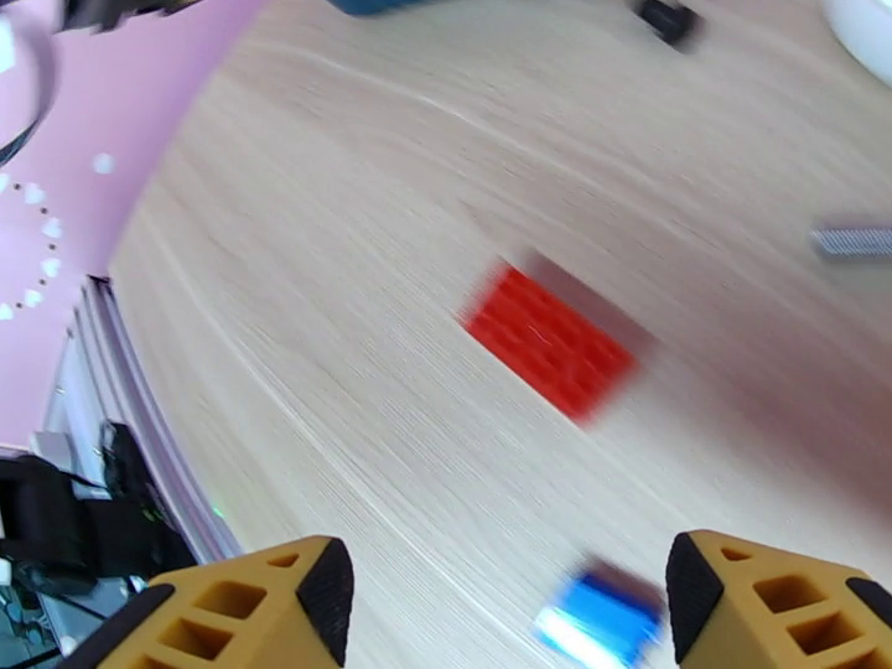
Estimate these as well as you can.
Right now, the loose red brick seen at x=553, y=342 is 4.3 inches from the gripper tips.
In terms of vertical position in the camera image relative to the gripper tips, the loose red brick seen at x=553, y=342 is further up.
